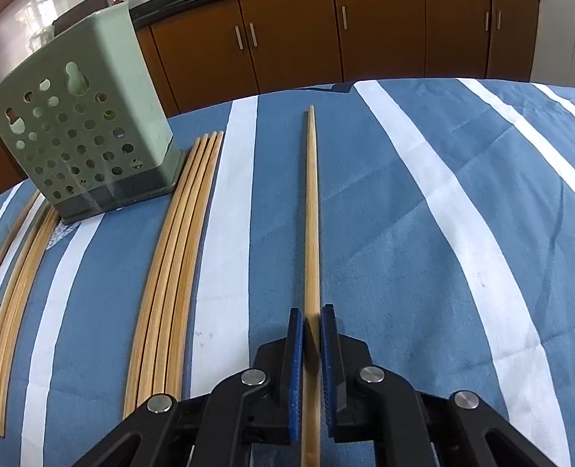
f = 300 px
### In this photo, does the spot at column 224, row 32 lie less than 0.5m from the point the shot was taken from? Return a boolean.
false

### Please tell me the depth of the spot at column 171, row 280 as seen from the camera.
0.152m

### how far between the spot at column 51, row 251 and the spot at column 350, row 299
0.240m

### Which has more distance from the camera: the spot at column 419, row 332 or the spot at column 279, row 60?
the spot at column 279, row 60

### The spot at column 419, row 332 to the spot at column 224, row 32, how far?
1.277m

